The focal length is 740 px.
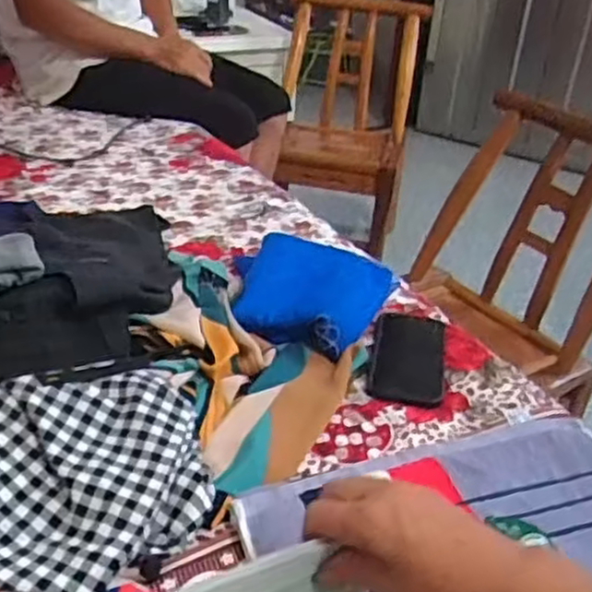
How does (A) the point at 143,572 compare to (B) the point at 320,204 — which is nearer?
(A) the point at 143,572

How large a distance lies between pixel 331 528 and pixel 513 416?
33.5cm

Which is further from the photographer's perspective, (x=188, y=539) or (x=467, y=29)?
(x=467, y=29)

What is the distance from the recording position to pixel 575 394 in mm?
1130

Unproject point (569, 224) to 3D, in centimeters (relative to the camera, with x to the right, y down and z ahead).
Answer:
(42.6, -11.1, 114.1)

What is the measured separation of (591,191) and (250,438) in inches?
28.55

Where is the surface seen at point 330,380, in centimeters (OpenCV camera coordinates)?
(3.5, 8.6, 74.9)

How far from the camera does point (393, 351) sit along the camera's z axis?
2.682ft

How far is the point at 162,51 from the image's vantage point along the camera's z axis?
1.41 metres

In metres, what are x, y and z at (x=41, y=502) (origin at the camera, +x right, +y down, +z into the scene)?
(-0.196, 0.159, 0.570)

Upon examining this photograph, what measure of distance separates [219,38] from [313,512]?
1760 mm

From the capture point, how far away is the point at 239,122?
4.764ft

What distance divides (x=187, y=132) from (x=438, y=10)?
141.6cm

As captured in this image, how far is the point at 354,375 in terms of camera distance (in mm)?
779

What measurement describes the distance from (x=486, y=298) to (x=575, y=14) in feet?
4.41

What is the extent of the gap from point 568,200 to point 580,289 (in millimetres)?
140

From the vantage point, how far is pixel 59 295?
0.67 m

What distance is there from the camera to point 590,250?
1.12 meters

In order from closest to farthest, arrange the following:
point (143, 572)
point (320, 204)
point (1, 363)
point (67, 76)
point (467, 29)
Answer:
point (143, 572), point (1, 363), point (67, 76), point (320, 204), point (467, 29)

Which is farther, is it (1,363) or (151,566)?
(1,363)

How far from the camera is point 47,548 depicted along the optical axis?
538 millimetres

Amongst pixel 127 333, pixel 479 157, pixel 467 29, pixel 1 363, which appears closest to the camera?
pixel 1 363

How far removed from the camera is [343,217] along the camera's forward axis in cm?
210.1
